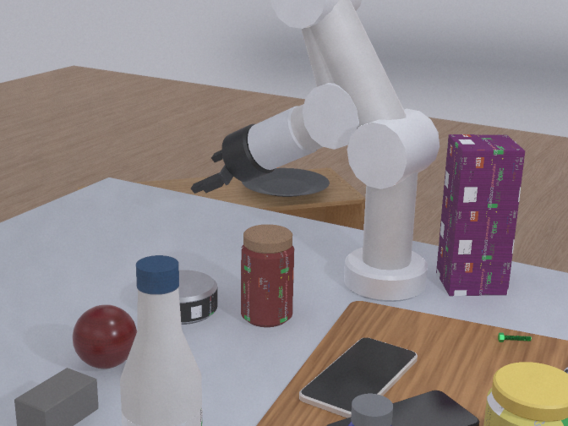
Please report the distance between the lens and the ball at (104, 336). approximately 0.898 m
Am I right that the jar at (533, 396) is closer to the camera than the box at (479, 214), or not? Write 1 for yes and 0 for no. 1
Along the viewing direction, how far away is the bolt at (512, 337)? approximately 0.996 m
